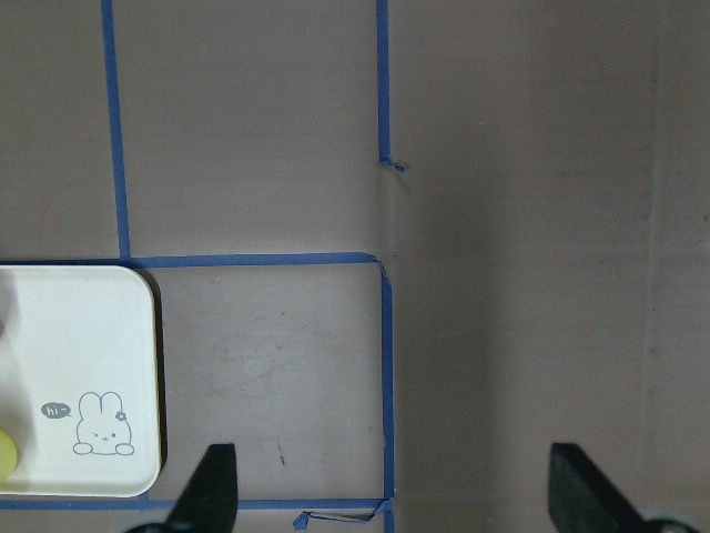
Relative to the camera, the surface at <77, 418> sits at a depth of 491 mm.
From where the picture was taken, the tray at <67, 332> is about 481 mm away.
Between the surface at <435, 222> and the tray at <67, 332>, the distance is 357 mm.
